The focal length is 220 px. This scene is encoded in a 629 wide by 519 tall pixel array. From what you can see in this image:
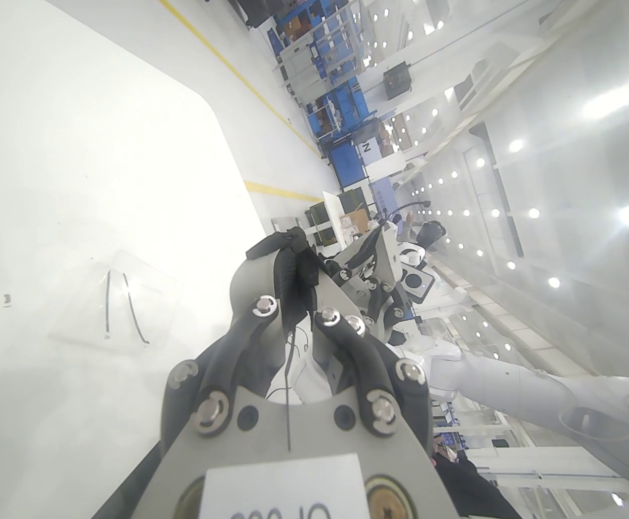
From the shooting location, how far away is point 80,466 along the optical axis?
0.204 metres

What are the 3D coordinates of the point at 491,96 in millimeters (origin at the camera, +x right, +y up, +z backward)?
(3338, 3110, -4449)

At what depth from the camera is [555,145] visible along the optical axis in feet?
12.476

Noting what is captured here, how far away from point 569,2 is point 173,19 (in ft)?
16.474

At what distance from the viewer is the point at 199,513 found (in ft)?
0.148

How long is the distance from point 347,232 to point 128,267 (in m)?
2.038

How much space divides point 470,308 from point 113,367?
7071 mm

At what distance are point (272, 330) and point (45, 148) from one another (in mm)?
373

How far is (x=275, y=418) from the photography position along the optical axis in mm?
61

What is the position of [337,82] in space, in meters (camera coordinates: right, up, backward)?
(0.472, 3.811, -4.859)

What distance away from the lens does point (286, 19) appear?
428.1 cm

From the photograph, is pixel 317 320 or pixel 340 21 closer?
pixel 317 320

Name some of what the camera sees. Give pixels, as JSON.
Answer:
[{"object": "zip tie", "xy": [288, 397]}]

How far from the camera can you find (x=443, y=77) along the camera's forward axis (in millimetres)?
4578

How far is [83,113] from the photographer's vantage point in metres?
0.295

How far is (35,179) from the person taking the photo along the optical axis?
0.230 m

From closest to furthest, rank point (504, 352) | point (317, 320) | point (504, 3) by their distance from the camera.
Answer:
1. point (317, 320)
2. point (504, 3)
3. point (504, 352)

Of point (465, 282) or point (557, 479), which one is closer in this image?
point (557, 479)
